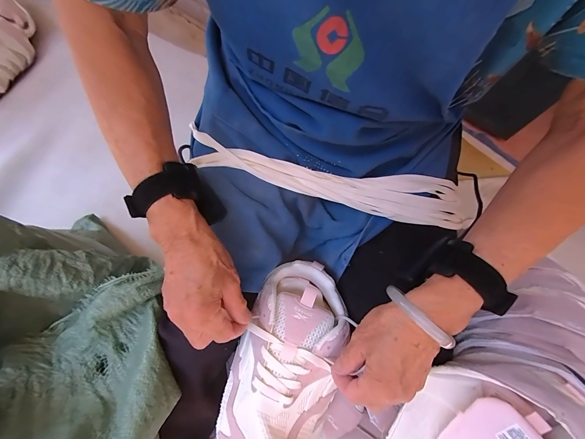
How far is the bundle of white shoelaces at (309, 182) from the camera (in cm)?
34.5
